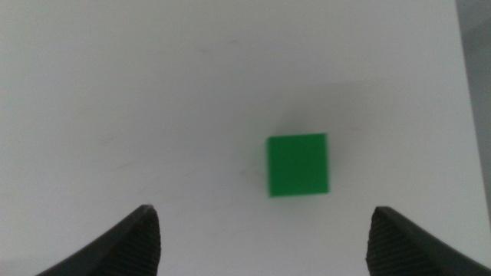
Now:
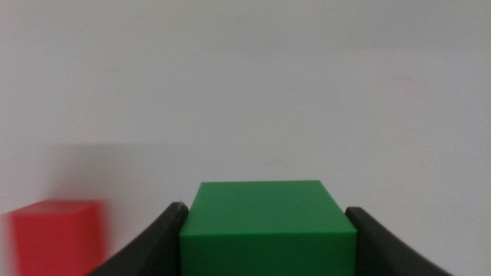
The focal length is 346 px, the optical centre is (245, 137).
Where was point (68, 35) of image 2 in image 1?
out of view
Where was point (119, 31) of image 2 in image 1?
out of view
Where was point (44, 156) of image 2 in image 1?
out of view
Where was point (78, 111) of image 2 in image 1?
out of view
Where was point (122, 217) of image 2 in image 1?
out of view
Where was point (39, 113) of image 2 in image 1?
out of view
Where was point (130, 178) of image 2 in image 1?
out of view
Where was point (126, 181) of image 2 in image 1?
out of view
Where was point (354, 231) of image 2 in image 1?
on the gripper
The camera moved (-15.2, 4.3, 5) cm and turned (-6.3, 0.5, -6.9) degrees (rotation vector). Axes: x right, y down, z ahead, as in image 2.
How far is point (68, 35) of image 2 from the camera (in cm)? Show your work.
In image 1: out of view, so can't triangulate
Depth: about 28.7 cm
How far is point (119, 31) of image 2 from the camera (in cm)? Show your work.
In image 1: out of view, so can't triangulate
Depth: about 28.8 cm
